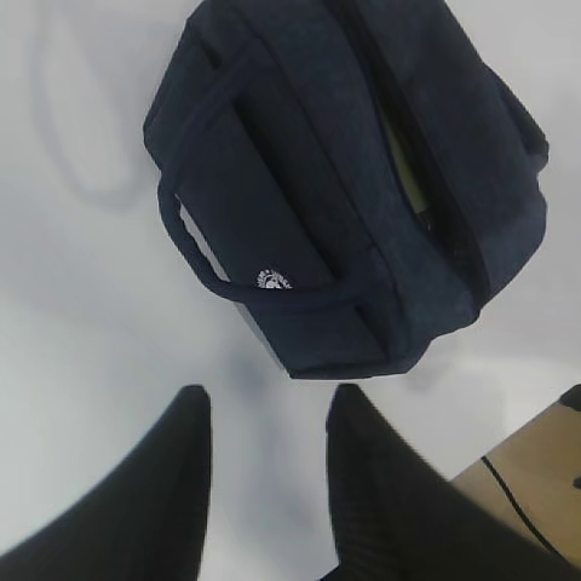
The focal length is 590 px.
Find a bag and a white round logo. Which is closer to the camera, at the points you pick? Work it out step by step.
Bag: at (352, 164), depth ~ 28.9 cm
White round logo: at (275, 277), depth ~ 37.3 cm
Depths: 28.9 < 37.3
Closer to the camera: bag
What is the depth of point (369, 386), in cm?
47.9
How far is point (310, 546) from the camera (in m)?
0.447
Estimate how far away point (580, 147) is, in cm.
57.3
